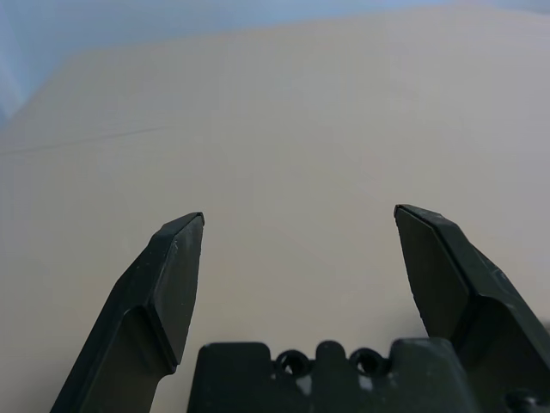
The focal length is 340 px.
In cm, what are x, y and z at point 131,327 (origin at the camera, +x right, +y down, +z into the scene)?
(-3.4, 2.7, 7.6)

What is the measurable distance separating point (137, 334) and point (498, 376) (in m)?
0.080

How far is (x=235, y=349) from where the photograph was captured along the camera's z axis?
0.061 metres

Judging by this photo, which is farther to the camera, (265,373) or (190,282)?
(190,282)

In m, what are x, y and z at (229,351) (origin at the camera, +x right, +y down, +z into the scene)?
(-0.009, 0.026, 0.061)

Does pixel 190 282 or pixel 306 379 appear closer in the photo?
pixel 306 379

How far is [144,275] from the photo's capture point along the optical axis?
0.084 meters

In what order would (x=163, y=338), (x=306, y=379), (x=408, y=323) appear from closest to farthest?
(x=306, y=379)
(x=163, y=338)
(x=408, y=323)

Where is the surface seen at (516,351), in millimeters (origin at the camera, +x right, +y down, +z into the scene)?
(48, 29, 68)

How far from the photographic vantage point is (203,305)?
22.3 cm

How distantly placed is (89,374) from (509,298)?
86mm

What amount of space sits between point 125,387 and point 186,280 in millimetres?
35

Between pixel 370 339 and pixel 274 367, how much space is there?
16.2cm

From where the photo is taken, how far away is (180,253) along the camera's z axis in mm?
99

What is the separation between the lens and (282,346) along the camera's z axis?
200 millimetres

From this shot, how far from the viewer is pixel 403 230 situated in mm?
117

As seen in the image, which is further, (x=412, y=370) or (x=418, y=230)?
(x=418, y=230)

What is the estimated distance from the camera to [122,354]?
0.235 feet

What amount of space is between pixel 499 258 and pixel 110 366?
261mm

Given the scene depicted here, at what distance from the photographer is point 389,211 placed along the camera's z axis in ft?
0.942

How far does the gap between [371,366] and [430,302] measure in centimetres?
4.4

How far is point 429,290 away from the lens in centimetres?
9.7

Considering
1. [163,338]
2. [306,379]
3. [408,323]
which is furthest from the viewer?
[408,323]
